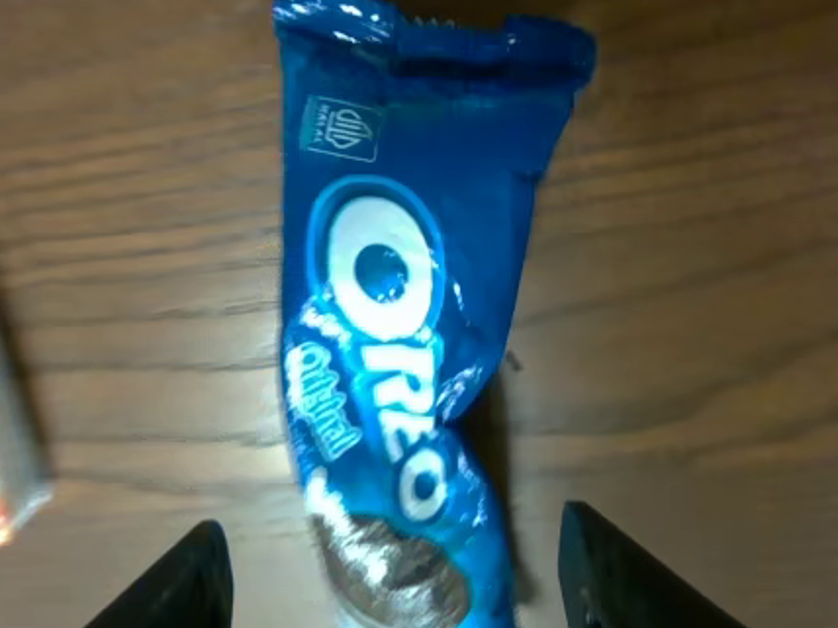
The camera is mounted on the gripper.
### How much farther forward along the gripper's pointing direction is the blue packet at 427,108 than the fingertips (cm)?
Approximately 5.0 cm

